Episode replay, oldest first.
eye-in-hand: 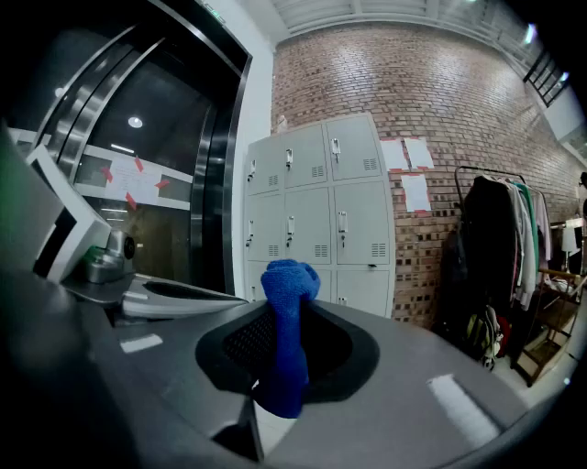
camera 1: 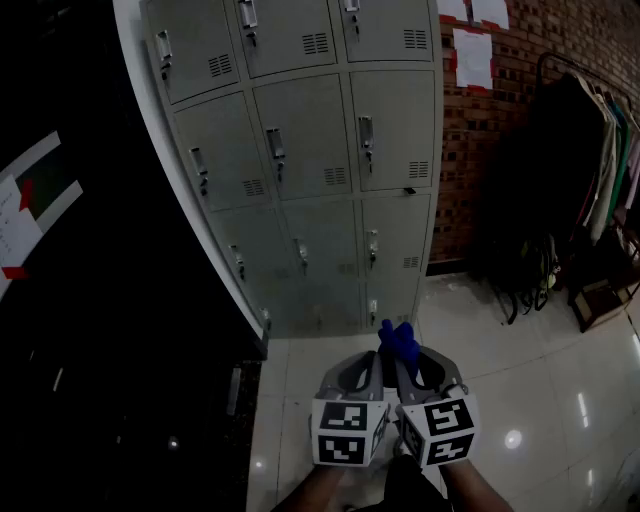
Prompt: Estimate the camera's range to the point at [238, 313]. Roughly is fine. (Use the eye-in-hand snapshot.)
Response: 0.08 meters

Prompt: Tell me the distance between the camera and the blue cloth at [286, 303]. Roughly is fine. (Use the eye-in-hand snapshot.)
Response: 0.09 meters

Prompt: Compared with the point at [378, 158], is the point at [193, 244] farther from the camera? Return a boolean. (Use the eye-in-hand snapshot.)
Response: true

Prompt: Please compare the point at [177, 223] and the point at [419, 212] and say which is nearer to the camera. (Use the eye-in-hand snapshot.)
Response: the point at [177, 223]

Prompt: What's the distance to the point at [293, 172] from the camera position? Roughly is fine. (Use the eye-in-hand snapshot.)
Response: 0.82 meters

